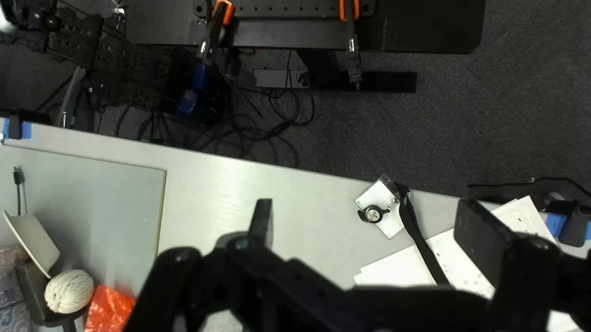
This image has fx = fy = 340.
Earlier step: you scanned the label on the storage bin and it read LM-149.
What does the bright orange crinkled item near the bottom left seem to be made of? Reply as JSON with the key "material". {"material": "plastic"}
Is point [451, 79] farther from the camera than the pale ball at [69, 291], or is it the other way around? point [451, 79]
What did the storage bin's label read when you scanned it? It read LM-149.
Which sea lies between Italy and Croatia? The Adriatic Sea lies between Italy and Croatia.
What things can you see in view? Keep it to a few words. Cables, clamps, papers, black strap, pale ball, orange plastic
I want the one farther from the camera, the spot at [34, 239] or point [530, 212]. the spot at [34, 239]
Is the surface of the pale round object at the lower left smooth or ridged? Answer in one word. Ridged
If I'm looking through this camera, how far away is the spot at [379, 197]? 0.564 metres
